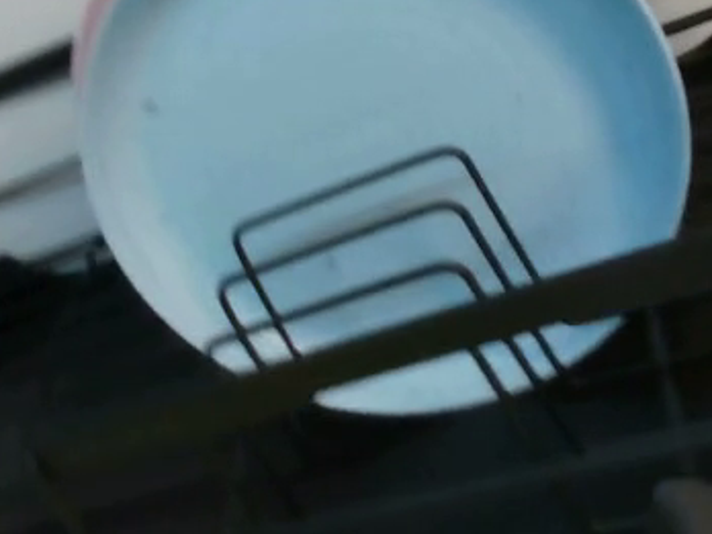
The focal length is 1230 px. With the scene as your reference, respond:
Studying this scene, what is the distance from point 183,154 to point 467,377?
12.2 centimetres

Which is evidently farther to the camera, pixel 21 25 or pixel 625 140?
pixel 21 25

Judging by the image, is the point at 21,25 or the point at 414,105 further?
the point at 21,25

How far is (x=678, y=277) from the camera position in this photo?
248mm

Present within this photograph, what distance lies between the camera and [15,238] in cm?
63.3

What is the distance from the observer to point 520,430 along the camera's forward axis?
1.350ft

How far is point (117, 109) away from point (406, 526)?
169 mm

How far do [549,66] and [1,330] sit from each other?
1.164 feet

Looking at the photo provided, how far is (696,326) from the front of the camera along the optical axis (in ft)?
1.412

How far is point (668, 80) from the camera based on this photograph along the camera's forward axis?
1.201ft

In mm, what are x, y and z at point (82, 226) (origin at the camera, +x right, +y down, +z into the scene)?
(-140, -21, 625)

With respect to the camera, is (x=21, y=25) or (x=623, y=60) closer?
(x=623, y=60)

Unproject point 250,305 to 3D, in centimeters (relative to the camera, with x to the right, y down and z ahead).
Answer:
(-3.8, 1.4, 44.3)

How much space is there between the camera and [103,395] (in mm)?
540

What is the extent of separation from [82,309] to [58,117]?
9.6 centimetres

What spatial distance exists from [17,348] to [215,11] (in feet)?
0.900

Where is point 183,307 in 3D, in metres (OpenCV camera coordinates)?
(-0.062, 0.015, 0.438)

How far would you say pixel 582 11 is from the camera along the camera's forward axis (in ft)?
1.217

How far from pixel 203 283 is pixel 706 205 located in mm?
185

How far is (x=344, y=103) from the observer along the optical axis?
409mm

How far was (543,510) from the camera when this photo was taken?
394mm
